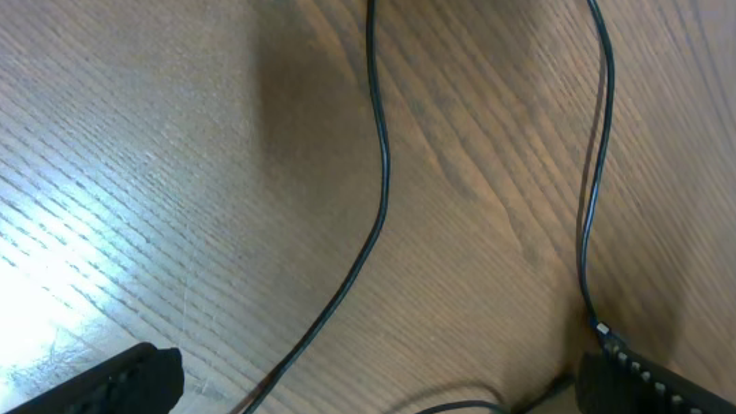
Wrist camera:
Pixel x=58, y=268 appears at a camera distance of 0.216 meters.
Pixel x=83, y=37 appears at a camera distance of 0.202 meters.
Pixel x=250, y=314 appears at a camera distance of 0.251 meters.
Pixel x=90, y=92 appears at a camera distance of 0.207 meters.
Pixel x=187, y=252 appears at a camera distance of 0.234 meters.
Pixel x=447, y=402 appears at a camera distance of 0.308 meters.
